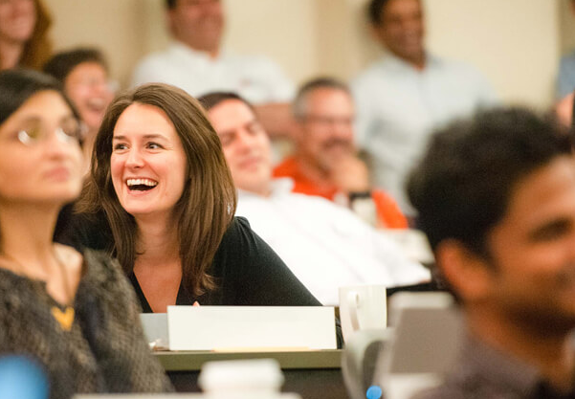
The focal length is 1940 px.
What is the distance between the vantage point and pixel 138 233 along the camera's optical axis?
5.09 m

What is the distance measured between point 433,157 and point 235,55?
8.29 meters

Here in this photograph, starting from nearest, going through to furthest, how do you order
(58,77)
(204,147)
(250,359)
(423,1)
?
(250,359) < (204,147) < (58,77) < (423,1)

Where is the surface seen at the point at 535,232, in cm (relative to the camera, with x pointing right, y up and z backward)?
(26, -3, -203)

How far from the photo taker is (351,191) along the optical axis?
8786mm

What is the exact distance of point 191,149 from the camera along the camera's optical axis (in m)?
5.05

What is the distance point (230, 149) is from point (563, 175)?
4.85 metres

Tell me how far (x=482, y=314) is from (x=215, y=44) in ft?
25.5

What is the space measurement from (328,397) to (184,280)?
4.43 ft

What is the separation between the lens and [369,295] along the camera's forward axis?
4286 mm

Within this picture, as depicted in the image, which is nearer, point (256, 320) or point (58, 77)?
point (256, 320)

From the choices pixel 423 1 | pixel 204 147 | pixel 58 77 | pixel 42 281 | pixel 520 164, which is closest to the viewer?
pixel 520 164

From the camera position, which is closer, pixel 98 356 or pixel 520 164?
pixel 520 164

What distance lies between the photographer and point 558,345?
6.78 ft

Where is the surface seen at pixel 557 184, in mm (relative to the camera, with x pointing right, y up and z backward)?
(290, 16, -2082)

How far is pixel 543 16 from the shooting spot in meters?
11.7

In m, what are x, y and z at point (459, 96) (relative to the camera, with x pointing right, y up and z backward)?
(0.96, 0.58, -10.84)

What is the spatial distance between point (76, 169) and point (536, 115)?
3.50 feet

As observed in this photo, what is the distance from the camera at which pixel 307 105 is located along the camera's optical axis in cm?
908

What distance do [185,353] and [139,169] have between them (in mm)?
1252

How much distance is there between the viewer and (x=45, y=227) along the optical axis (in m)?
3.13

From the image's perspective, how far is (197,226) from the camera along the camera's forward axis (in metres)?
5.02

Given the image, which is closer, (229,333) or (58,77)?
(229,333)
